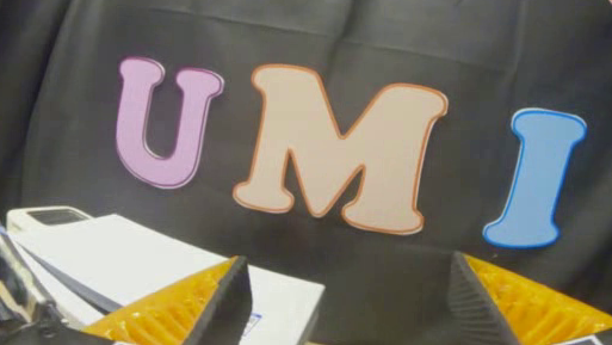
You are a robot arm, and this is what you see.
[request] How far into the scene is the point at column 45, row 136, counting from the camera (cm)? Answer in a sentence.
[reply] The estimated depth of the point at column 45, row 136 from the camera is 86.3 centimeters.
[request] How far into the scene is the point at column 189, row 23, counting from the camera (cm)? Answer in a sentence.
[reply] The estimated depth of the point at column 189, row 23 from the camera is 73.9 centimeters.
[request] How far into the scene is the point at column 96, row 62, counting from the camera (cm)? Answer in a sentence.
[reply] The estimated depth of the point at column 96, row 62 from the camera is 80.5 centimeters.
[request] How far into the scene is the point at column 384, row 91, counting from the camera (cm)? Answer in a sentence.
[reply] The estimated depth of the point at column 384, row 91 from the camera is 64.7 centimeters.
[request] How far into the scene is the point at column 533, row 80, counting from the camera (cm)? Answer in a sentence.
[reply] The estimated depth of the point at column 533, row 80 from the camera is 56.9 centimeters.
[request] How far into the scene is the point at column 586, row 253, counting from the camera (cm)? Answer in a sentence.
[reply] The estimated depth of the point at column 586, row 253 from the camera is 58.9 centimeters.
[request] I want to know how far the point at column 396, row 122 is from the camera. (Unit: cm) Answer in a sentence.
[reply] The point at column 396, row 122 is at a depth of 64.8 centimeters.
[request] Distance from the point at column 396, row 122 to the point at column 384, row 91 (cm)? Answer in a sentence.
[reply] The direct distance between the point at column 384, row 91 and the point at column 396, row 122 works out to 6.6 centimeters.
